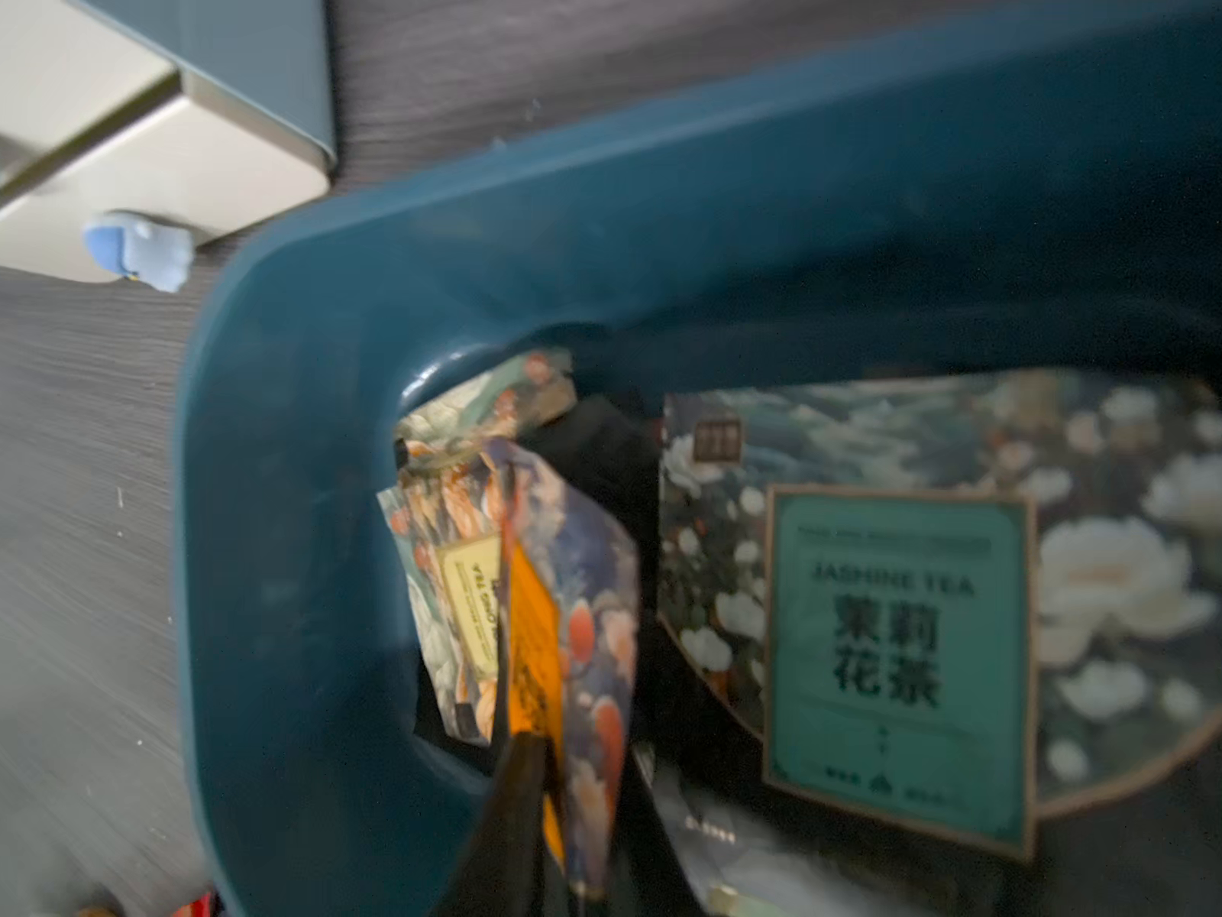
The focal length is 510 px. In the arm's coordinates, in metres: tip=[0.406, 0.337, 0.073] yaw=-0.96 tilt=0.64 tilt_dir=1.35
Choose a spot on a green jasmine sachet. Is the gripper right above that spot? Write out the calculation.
Green jasmine sachet: at (894, 659)
Where the gripper would land: (612, 721)
Error right in the image ≈ 0.050 m
Error up in the image ≈ 0.022 m
Image right, in the arm's axes = (cos(yaw), sin(yaw)) = (cos(-0.96), sin(-0.96)) = (0.574, -0.819)
Image up, in the arm's axes = (-sin(yaw), cos(yaw)) = (0.819, 0.574)
Move = error right × image right + error up × image up = 0.050 × (0.574, -0.819) + 0.022 × (0.819, 0.574) = (0.047, -0.028) m
New position = tip + move = (0.406, 0.337) + (0.047, -0.028) = (0.453, 0.309) m
Distance to move = √(0.047² + (-0.028)²) = 0.055 m
Lined up (within 0.02 m)? 0.055 ≥ 0.02, so no
